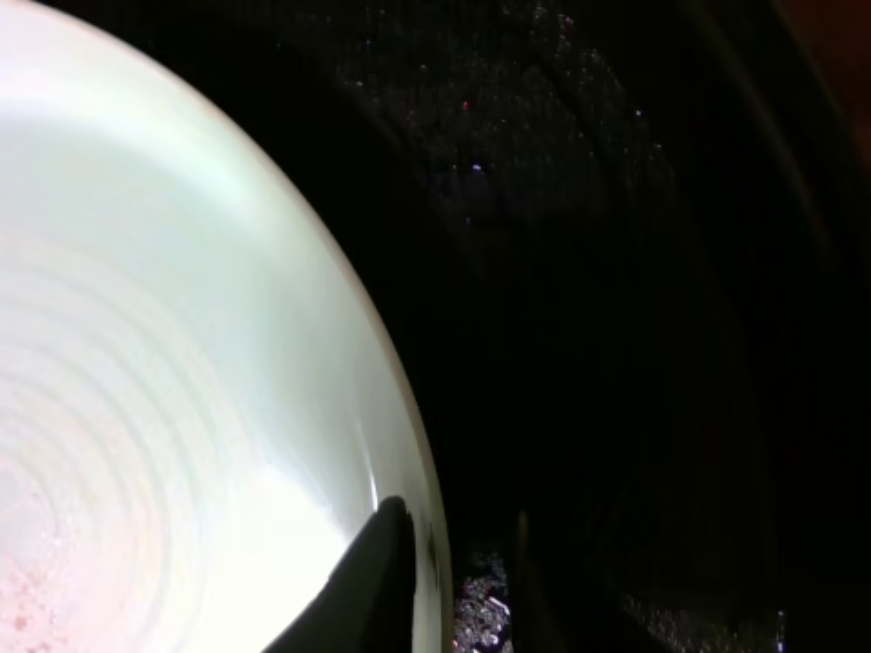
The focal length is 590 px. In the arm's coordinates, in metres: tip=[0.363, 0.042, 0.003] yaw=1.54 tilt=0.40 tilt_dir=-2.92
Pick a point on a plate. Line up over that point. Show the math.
Plate: pixel (84, 327)
Going straight down, the gripper lands at: (448, 517)
Gap right in the image ≈ -0.069 m
Gap up in the image ≈ 0.033 m
Image right, in the arm's axes = (cos(yaw), sin(yaw)) = (cos(1.54), sin(1.54)) = (0.031, 1.000)
Image up, in the arm's axes = (-sin(yaw), cos(yaw)) = (-1.000, 0.031)
Move = gap right × image right + gap up × image up = -0.069 × (0.031, 1.000) + 0.033 × (-1.000, 0.031) = (-0.035, -0.068) m
New position = tip + move = (0.363, 0.042) + (-0.035, -0.068) = (0.328, -0.026) m
Distance to move = √((-0.035)² + (-0.068)²) = 0.076 m
Lined up already (within 0.02 m)? 0.076 ≥ 0.02, so no
